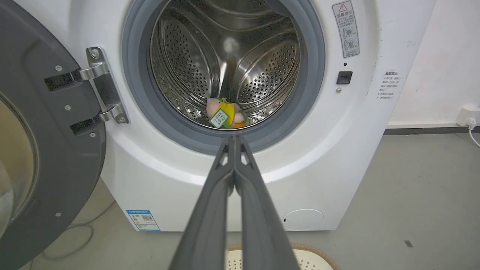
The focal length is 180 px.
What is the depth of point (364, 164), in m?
0.387
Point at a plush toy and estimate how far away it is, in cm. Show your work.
Position in the image: (225, 114)
Edges: (207, 113), (243, 113)
Size in pixels = 243 - 207 = 36 px
Actual size: about 10.4 cm
Depth = focal length * actual size / size in pixels = 180 * 10.4 / 36 = 52.0 cm
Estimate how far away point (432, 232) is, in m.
0.532
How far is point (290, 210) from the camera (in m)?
0.479
